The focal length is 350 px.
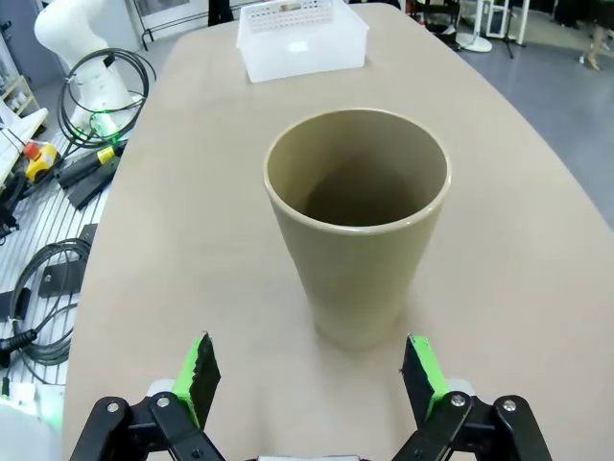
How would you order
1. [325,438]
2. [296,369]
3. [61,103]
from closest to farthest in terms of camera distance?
[325,438] < [296,369] < [61,103]

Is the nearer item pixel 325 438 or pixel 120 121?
pixel 325 438

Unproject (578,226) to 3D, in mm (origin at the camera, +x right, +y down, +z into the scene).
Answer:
(298, -17, 300)

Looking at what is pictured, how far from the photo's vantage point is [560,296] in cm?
25.8

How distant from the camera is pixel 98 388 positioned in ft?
0.825

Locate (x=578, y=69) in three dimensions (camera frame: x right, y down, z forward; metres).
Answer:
(2.459, -1.557, 2.175)

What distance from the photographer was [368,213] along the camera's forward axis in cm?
22.6

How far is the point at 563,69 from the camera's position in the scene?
7.042 ft

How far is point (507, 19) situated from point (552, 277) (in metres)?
3.165

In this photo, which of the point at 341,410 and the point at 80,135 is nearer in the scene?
the point at 341,410

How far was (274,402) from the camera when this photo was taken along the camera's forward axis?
0.785ft

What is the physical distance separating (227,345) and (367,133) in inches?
7.64

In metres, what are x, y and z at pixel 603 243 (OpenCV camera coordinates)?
(0.325, 0.002, 0.283)

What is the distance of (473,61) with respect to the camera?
217.2 centimetres

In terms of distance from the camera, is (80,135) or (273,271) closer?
(273,271)

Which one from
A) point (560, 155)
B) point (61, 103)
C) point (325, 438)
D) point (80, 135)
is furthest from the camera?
point (560, 155)

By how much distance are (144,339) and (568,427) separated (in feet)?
1.205

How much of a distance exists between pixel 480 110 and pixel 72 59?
0.814 m

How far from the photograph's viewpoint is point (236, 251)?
1.073 feet

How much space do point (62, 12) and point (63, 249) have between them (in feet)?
1.623

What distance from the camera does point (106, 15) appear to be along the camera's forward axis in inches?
105.46

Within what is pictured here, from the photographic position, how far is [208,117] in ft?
1.581

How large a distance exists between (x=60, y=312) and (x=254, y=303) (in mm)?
408
